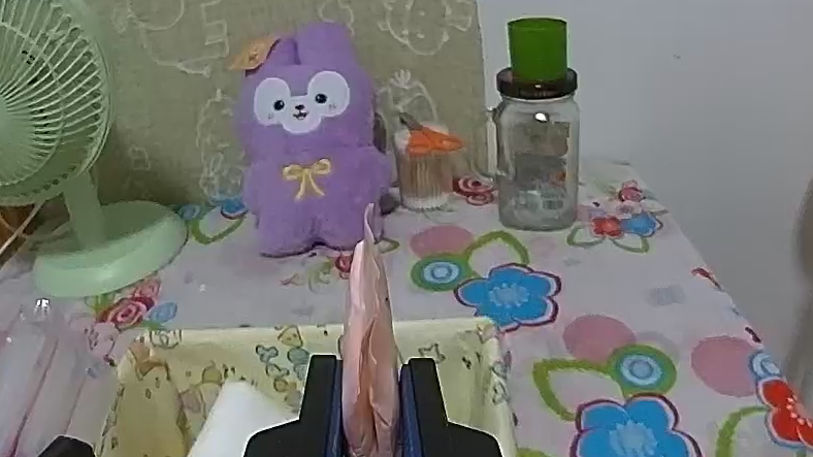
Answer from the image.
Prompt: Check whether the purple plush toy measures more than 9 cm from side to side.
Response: Yes.

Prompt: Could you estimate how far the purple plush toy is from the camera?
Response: 56.2 cm.

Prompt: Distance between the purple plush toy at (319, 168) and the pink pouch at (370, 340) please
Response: 45.8 cm.

